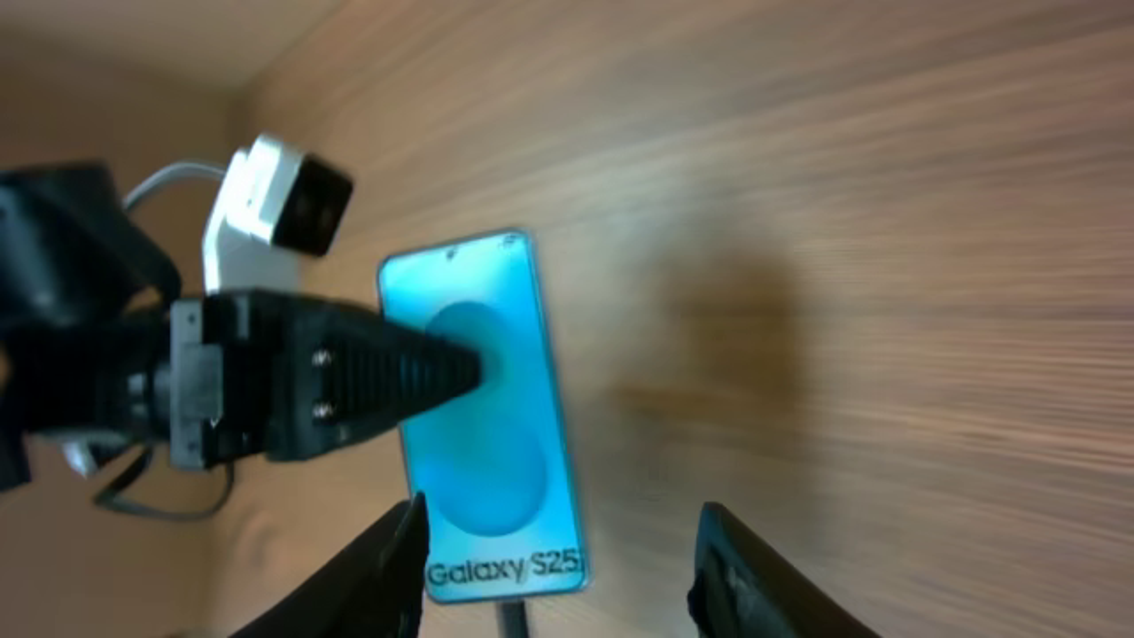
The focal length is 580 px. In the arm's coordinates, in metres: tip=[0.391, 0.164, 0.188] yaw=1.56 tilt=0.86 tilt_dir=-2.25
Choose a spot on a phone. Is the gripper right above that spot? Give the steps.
Phone: at (458, 289)
Spot straight below the gripper: (879, 424)
Error right in the image ~ -0.123 m
Error up in the image ~ 0.055 m
Image right, in the arm's axes = (cos(yaw), sin(yaw)) = (cos(1.56), sin(1.56)) = (0.011, 1.000)
Image up, in the arm's axes = (-sin(yaw), cos(yaw)) = (-1.000, 0.011)
Move = error right * image right + error up * image up = -0.123 * (0.011, 1.000) + 0.055 * (-1.000, 0.011) = (-0.056, -0.122) m
New position = tip + move = (0.391, 0.164) + (-0.056, -0.122) = (0.335, 0.042) m
Distance to move = sqrt((-0.056)**2 + (-0.122)**2) = 0.134 m
Lined up (within 0.02 m)? 0.134 >= 0.02, so no
